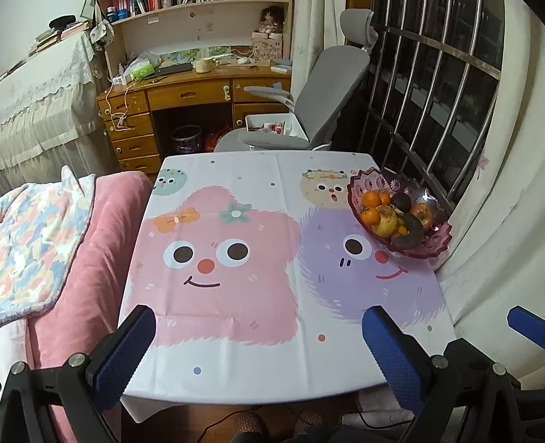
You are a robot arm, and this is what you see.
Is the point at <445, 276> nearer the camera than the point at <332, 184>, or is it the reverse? The point at <445, 276> is closest.
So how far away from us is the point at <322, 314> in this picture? It's 0.409 meters away.
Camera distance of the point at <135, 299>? That's 0.401 meters.
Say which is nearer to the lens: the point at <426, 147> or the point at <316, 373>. It looks like the point at <316, 373> is nearer.
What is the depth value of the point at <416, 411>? Maybe 0.057 meters.
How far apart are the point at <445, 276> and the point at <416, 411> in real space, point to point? I'd say 0.527 meters.
